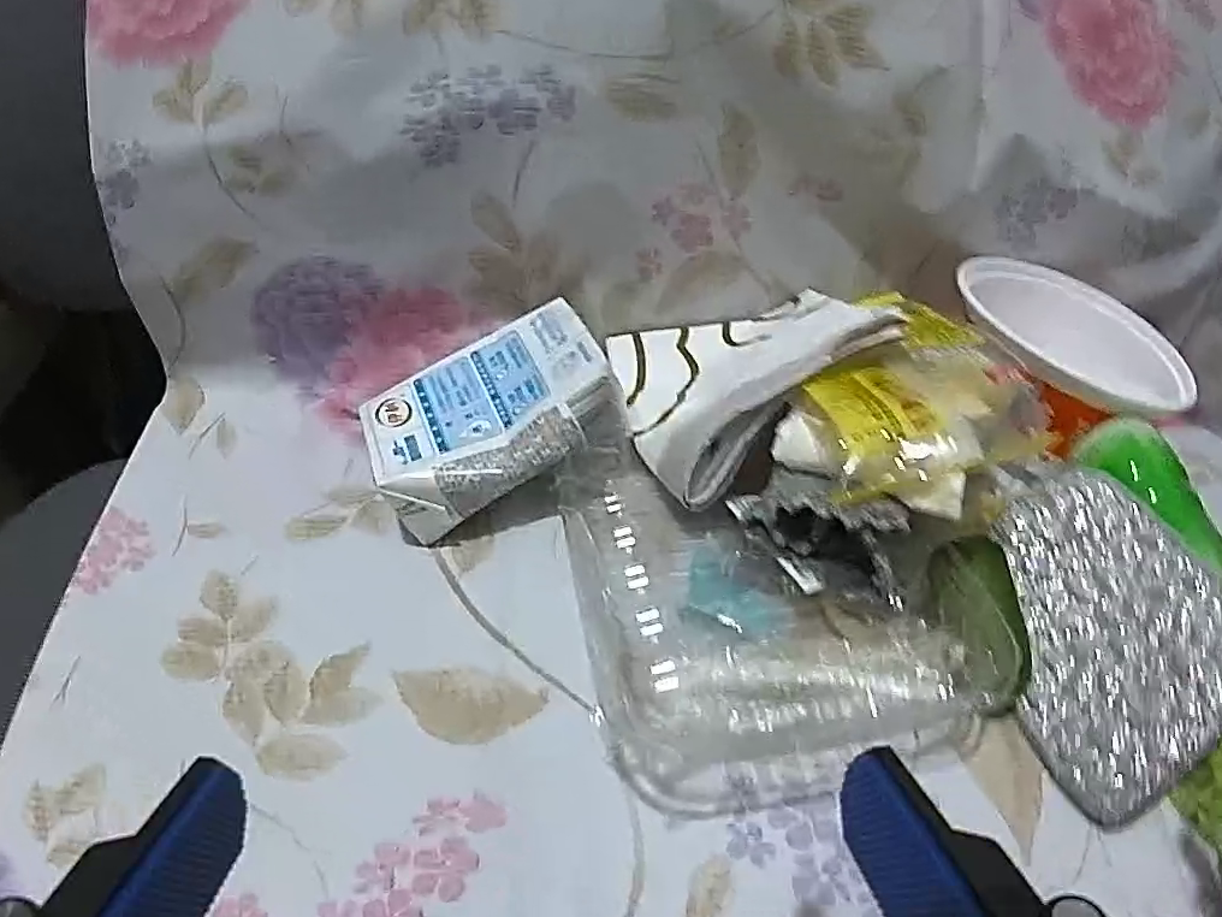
Prompt: Jaw opening for the milk carton? Answer in mm. No need to be exact.
Response: approximately 106 mm

Prompt: Please report the distance between the lens and the milk carton. Answer in mm. No need to be exact.
Response: approximately 305 mm

